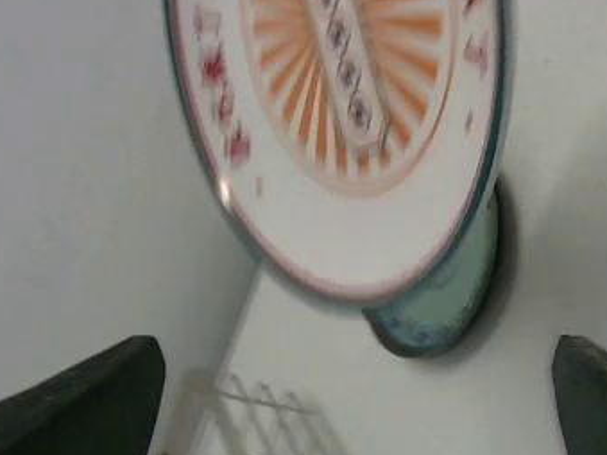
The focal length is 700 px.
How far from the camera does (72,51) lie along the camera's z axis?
68.2 centimetres

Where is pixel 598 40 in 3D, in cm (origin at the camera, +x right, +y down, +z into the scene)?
(16.7, -10.7, 38.8)

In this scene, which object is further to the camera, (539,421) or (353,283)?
(539,421)

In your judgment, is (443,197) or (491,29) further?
(443,197)

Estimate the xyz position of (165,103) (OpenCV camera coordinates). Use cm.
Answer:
(-13.7, -12.5, 72.4)

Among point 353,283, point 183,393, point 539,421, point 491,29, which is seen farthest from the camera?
point 183,393

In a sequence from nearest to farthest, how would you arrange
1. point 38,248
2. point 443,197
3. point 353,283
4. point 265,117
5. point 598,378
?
point 598,378 < point 443,197 < point 353,283 < point 265,117 < point 38,248

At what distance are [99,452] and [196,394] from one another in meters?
0.80

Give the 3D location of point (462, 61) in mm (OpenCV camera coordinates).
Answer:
(40, -43, 177)

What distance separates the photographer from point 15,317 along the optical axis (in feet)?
2.57

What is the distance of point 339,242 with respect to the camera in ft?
0.78

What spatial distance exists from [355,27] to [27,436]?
16.1 centimetres

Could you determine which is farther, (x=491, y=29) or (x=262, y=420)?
(x=262, y=420)

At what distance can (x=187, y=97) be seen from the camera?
0.30 m

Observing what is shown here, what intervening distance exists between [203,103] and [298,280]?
0.297ft

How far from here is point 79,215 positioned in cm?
75.2

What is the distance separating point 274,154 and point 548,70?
0.23 m

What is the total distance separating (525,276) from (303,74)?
0.719ft

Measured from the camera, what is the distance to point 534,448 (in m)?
0.37

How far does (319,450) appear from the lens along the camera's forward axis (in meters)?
0.57

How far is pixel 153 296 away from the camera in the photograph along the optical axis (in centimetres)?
81.3

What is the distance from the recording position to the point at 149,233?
30.71 inches

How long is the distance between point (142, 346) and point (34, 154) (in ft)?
2.05
